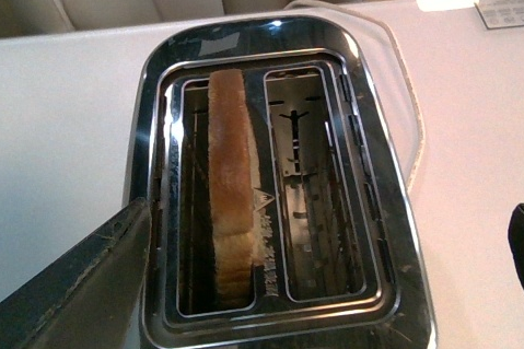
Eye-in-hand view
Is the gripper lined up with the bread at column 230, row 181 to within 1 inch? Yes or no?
no
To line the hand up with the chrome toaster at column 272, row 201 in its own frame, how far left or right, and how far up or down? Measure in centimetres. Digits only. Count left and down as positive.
+1.9, +8.4
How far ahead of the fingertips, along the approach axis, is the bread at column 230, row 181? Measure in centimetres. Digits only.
8.1
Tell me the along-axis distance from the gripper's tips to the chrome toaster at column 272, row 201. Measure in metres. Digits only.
0.102
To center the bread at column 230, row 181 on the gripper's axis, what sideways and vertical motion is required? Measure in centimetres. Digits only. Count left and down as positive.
+3.7, +5.4
